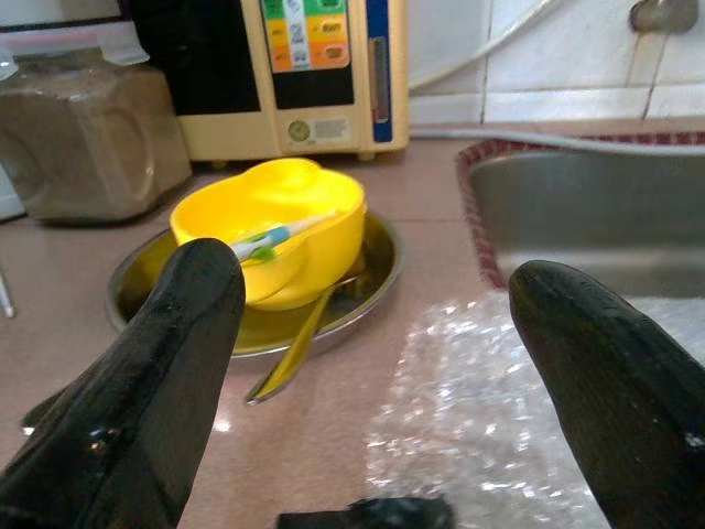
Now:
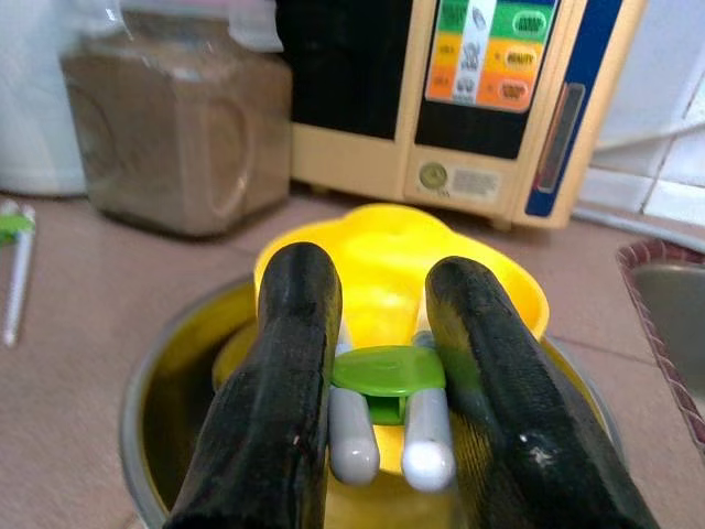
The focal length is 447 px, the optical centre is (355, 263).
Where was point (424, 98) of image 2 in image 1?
[273, 72]
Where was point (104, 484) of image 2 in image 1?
hidden
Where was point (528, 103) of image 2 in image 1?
[348, 59]
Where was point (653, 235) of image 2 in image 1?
[486, 137]
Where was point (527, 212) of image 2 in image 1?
[375, 141]
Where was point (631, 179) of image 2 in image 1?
[466, 97]
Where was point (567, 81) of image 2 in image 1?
[370, 36]
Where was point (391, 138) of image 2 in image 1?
[258, 109]
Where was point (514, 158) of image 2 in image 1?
[353, 102]
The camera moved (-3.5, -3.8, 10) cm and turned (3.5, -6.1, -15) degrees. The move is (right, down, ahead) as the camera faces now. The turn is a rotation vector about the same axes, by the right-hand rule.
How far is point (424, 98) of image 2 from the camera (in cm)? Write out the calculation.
In image 1: (273, 72)
Lens distortion: small
With the camera's turn undone = (273, 72) rotated by (-3.5, 6.1, 15) degrees = (369, 97)
Disparity in x = 369 - 424 = -55 px
Pixels from centre = 369 - 355 = 14 px
Depth = (focal length · move right - pixels from centre · move ahead) / disparity = (447 · (-3.5) - 14 · 10) / (-55) = (-1564.5 - 140) / (-55) = -1704.5 / (-55) = 31.0 cm
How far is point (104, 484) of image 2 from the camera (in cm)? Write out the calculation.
In image 1: hidden, so can't triangulate
Depth ≈ 14.8 cm
